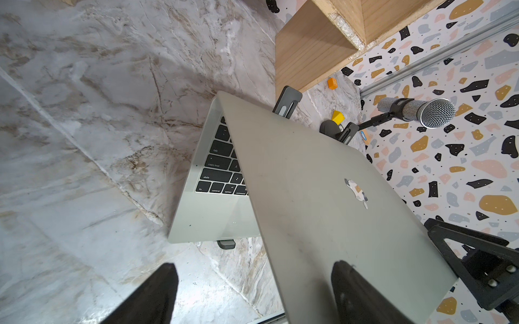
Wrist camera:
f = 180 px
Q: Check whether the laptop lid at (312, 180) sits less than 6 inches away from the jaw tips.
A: yes
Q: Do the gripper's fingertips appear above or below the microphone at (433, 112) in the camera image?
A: below
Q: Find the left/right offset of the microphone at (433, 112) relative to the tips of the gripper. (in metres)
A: right by 0.329 metres
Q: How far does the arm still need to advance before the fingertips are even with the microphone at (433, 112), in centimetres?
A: ~28.3 centimetres
